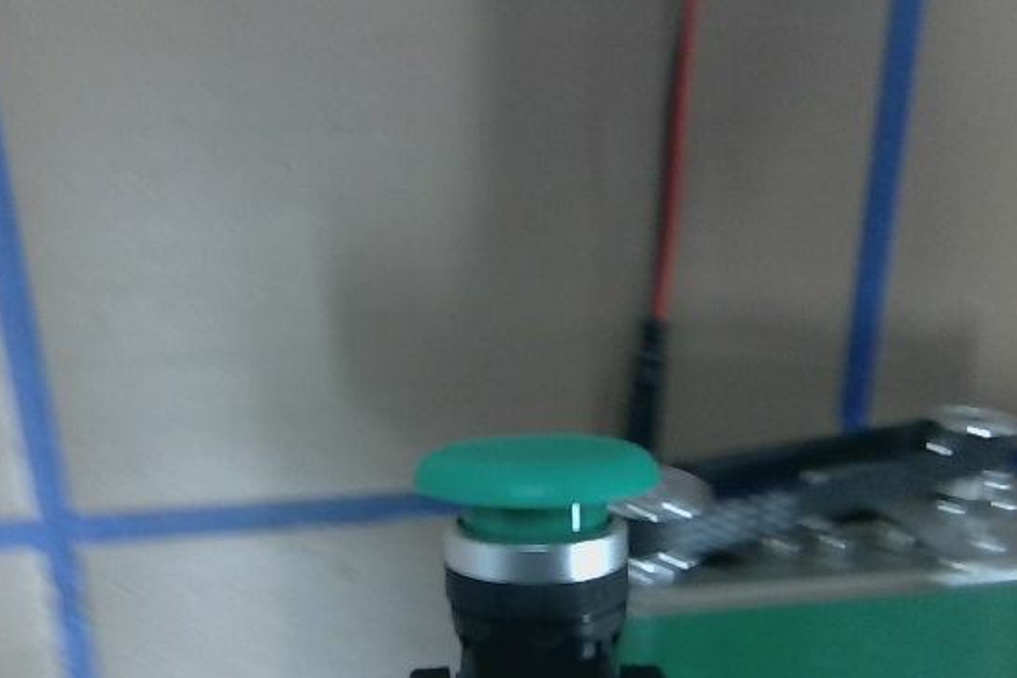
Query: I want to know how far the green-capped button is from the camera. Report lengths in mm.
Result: Roughly 137 millimeters.
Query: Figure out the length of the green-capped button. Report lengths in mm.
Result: Roughly 39 millimeters.
